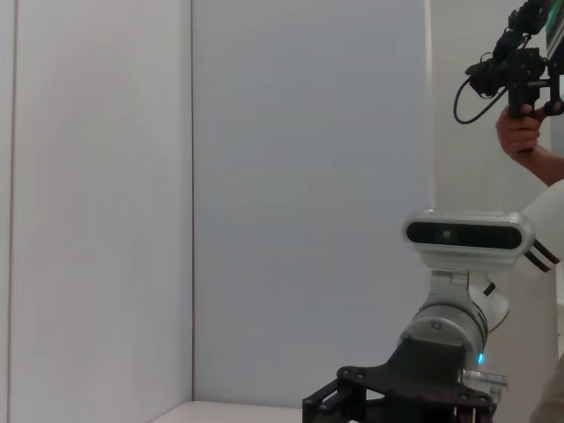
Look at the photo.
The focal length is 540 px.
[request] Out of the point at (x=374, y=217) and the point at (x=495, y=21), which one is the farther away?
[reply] The point at (x=495, y=21)
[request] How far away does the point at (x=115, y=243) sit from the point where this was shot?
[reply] About 27.5 in
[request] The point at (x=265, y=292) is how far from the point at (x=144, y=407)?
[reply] About 9.6 in
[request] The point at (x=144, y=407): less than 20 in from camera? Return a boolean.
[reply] False
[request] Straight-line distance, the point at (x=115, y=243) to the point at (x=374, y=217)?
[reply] About 14.6 in
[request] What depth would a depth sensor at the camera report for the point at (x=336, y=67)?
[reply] About 32.0 in
